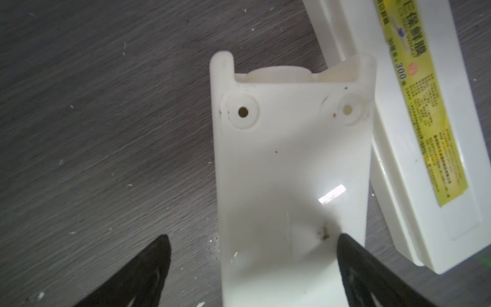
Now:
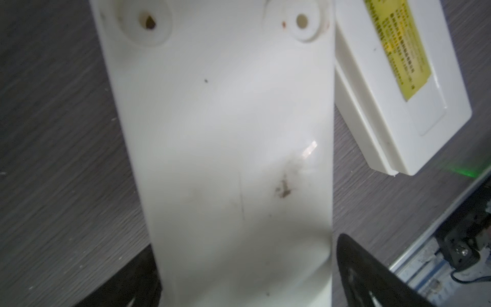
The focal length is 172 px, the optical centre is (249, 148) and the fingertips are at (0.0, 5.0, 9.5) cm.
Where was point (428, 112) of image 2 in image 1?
[463, 220]
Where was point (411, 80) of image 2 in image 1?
[447, 190]
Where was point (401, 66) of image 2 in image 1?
[439, 177]
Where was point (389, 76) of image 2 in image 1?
[426, 183]
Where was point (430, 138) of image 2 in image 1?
[460, 244]
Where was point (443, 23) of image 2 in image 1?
[483, 146]
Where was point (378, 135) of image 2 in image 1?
[409, 227]
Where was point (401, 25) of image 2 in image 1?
[443, 145]
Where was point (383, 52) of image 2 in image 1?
[424, 164]
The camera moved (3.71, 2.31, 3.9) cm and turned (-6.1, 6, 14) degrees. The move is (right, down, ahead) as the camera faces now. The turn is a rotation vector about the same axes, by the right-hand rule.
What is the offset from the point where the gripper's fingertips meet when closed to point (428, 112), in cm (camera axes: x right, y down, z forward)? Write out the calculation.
Same point in image 1: (463, 220)
Lens distortion: small, but non-square pixels can throw off triangulation
Depth: about 12.3 cm
Right of the camera: about 12.9 cm
Down from the camera: about -2.4 cm
From the fingertips = (right, down, depth) - fingertips = (12.9, -2.4, 12.3) - (0.0, 5.0, 9.5) = (12.9, -7.4, 2.8) cm
Between the fingers? no
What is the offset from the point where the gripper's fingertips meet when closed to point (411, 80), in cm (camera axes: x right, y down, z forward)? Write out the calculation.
Same point in image 1: (447, 190)
Lens distortion: small, but non-square pixels can throw off triangulation
Depth: about 11.4 cm
Right of the camera: about 10.8 cm
Down from the camera: about -4.2 cm
From the fingertips = (right, down, depth) - fingertips = (10.8, -4.2, 11.4) - (0.0, 5.0, 9.5) = (10.8, -9.2, 1.9) cm
Between the fingers? no
